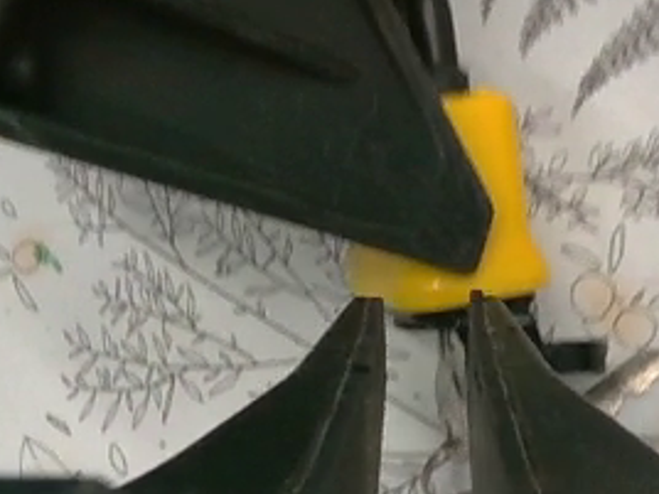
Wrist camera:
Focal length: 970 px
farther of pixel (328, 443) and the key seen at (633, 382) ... key seen at (633, 382)
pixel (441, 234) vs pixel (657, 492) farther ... pixel (441, 234)
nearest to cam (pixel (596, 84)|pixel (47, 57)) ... pixel (47, 57)
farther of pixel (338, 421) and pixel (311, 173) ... pixel (311, 173)
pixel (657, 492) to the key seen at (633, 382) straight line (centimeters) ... 11.5
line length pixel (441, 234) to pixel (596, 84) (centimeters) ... 6.9
